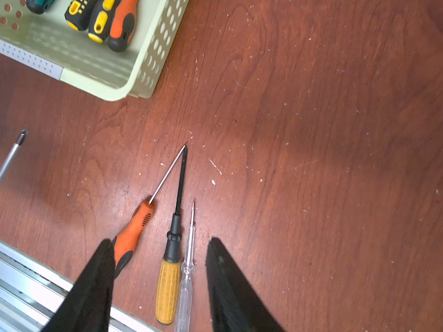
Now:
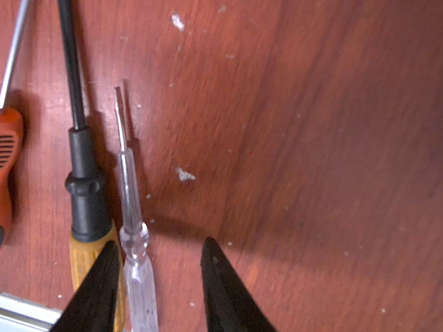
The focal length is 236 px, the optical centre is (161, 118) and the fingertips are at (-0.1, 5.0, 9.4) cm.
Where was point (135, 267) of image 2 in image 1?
[185, 283]
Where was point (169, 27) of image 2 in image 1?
[210, 183]
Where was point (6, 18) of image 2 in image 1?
[155, 171]
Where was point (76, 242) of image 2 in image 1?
[165, 262]
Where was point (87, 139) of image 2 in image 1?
[178, 219]
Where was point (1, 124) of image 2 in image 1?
[150, 208]
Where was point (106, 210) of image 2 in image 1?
[179, 251]
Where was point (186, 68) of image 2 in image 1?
[215, 197]
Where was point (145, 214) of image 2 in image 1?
[193, 257]
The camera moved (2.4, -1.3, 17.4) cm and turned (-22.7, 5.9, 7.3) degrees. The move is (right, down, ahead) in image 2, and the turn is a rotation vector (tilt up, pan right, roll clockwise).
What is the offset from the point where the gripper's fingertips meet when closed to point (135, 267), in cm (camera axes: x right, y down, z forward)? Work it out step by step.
Match in image 1: (185, 283)
Lens distortion: small, but non-square pixels can throw off triangulation
Depth by eye ≈ 10.8 cm
Right of the camera ≈ -1.2 cm
Down from the camera ≈ 6.4 cm
From the fingertips = (right, down, depth) − fingertips = (-1.2, 6.4, 10.8) − (-0.1, 5.0, 9.4) = (-1.1, 1.4, 1.4) cm
Between the fingers? no
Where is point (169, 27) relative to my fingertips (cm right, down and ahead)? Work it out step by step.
Match in image 1: (210, 183)
Lens distortion: small, but non-square pixels can throw off triangulation
Depth by eye ≈ 8.0 cm
Right of the camera ≈ 0.3 cm
Down from the camera ≈ -2.9 cm
From the fingertips = (right, down, depth) − fingertips = (0.3, -2.9, 8.0) − (-0.1, 5.0, 9.4) = (0.4, -7.9, -1.4) cm
Between the fingers? no
